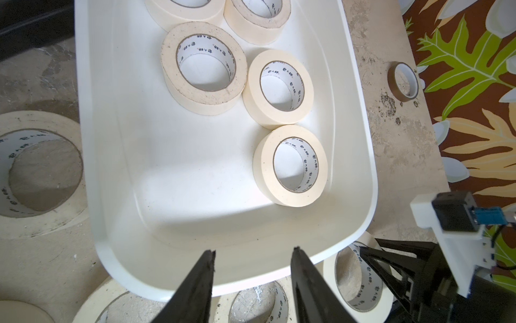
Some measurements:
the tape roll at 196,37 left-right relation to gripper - left
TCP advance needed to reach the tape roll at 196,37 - 23.6 cm
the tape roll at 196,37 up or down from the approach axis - up
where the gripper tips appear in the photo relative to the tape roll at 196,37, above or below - below
